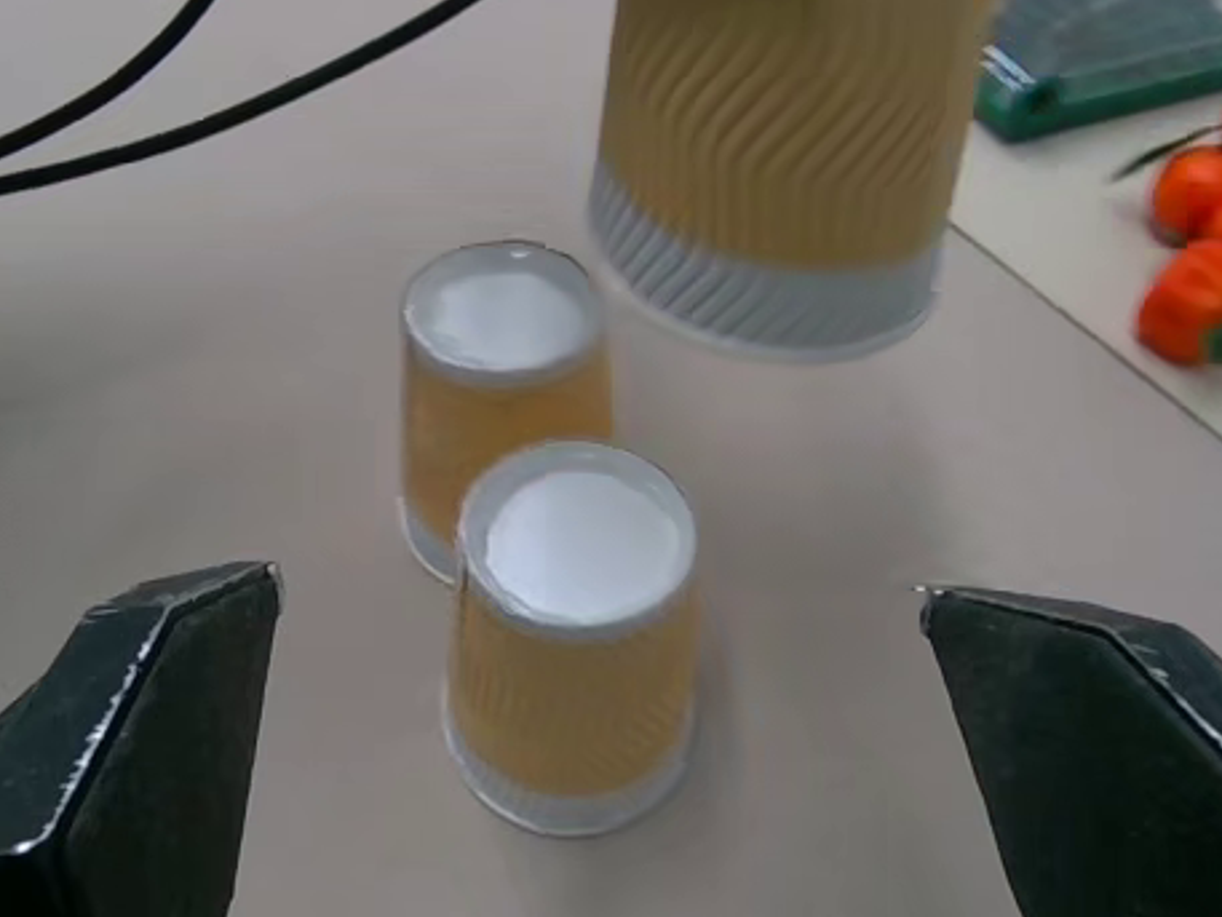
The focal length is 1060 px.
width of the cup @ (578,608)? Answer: 5.1 centimetres
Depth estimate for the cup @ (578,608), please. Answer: 20.1 centimetres
